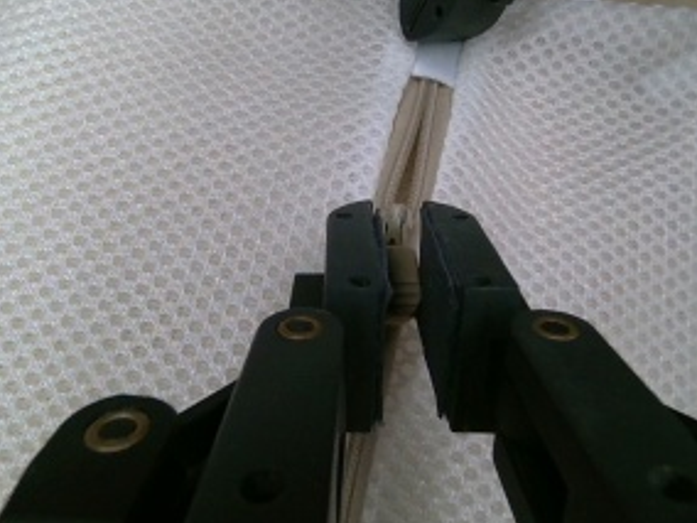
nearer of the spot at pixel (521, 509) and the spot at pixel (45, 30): the spot at pixel (521, 509)
